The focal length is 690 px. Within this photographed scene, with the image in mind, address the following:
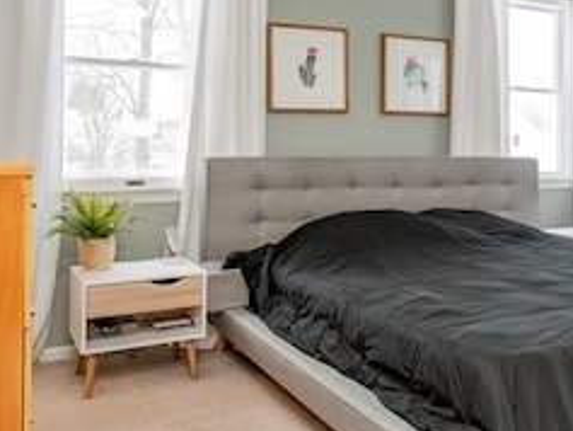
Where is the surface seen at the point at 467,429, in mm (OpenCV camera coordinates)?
(510, 578, 1946)

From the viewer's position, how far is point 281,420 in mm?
3037

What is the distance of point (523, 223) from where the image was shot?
4535mm

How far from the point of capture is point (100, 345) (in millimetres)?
3425

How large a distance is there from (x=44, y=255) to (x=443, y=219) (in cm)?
216

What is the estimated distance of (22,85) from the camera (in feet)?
12.0

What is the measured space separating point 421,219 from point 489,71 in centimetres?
145

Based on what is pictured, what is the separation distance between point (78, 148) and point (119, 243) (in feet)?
1.83

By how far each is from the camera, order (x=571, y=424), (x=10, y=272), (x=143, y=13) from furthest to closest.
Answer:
(x=143, y=13) → (x=571, y=424) → (x=10, y=272)

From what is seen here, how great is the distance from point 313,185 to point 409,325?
1.92m

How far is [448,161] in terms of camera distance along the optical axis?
14.9 ft

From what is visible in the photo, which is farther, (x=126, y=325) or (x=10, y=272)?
(x=126, y=325)

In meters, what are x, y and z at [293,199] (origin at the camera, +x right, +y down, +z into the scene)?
(0.07, -0.11, 4.16)

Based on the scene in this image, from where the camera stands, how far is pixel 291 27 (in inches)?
166

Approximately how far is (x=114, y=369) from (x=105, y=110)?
136cm

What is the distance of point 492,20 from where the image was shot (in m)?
4.66

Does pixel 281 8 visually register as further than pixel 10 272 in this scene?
Yes

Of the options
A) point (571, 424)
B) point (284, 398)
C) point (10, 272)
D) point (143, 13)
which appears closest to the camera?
point (10, 272)

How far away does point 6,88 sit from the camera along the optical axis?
3.65m

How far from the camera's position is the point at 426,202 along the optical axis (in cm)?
449

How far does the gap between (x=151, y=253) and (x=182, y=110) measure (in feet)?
2.68

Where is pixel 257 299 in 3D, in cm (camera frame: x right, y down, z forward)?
(-12, 41, 374)

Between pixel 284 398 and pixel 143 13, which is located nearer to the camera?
pixel 284 398
